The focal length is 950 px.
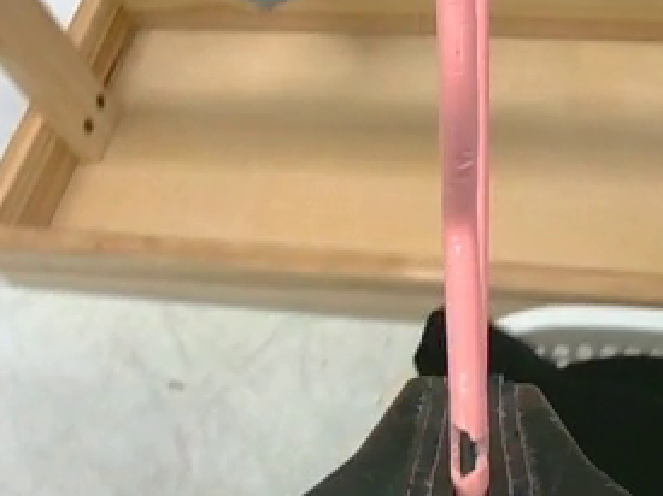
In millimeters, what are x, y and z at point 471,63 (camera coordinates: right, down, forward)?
(15, -20, 102)

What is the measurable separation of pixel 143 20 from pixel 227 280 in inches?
10.20

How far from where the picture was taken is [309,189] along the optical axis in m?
0.627

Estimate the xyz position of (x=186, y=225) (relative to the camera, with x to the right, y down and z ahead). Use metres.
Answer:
(-0.092, -0.015, 0.638)

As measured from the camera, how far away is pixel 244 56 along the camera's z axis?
705 millimetres

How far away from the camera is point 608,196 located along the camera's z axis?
56.3 centimetres

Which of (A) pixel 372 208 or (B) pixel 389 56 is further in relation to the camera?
(B) pixel 389 56

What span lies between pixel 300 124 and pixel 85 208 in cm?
15.4

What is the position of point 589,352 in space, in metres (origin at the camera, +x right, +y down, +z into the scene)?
(0.125, 0.051, 0.447)

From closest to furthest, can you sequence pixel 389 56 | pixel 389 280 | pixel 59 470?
pixel 389 280 < pixel 59 470 < pixel 389 56

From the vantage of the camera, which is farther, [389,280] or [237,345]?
[237,345]

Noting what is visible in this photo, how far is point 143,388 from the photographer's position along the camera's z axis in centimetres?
58.8

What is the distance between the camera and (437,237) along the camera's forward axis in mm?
580

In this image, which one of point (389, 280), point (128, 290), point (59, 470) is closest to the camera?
point (389, 280)

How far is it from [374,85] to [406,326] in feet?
0.610

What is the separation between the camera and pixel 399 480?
0.320 feet

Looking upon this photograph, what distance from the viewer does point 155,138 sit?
0.685m

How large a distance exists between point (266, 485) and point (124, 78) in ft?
1.109

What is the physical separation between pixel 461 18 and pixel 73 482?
519 millimetres

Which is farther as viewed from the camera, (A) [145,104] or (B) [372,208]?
(A) [145,104]

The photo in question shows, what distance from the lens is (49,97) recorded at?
64.0 cm

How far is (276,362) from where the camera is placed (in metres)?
0.573

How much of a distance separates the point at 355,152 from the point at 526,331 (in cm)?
22.7
